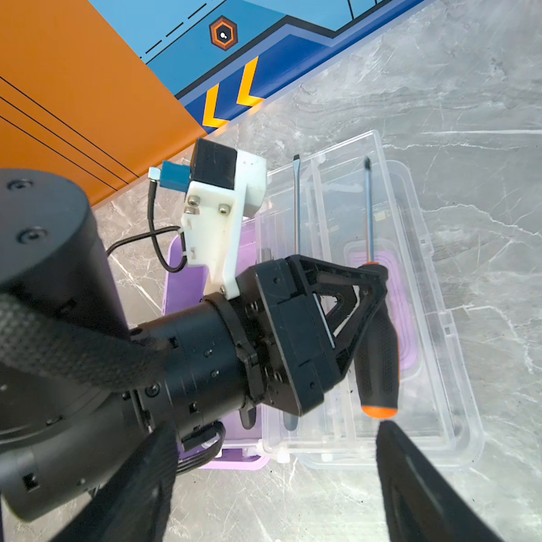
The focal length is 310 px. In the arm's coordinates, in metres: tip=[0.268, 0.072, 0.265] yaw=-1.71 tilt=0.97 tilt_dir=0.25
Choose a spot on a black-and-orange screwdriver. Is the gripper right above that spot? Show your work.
Black-and-orange screwdriver: pixel (377, 358)
Going straight down, the gripper lands at: (396, 411)
Error right in the image ≈ 0.013 m (measured parallel to the ground, though from here the point appears left of the landing spot)
Error up in the image ≈ 0.033 m
Image right, in the arm's axes = (cos(yaw), sin(yaw)) = (cos(-1.71), sin(-1.71)) = (-0.139, -0.990)
Image up, in the arm's axes = (-sin(yaw), cos(yaw)) = (0.990, -0.139)
Move = error right · image right + error up · image up = 0.013 · (-0.139, -0.990) + 0.033 · (0.990, -0.139) = (0.031, -0.017) m
Goal = tip + move = (0.268, 0.072) + (0.031, -0.017) = (0.299, 0.055) m
Distance to move = √(0.031² + (-0.017)²) = 0.035 m
Lined up (within 0.02 m)? 0.035 ≥ 0.02, so no
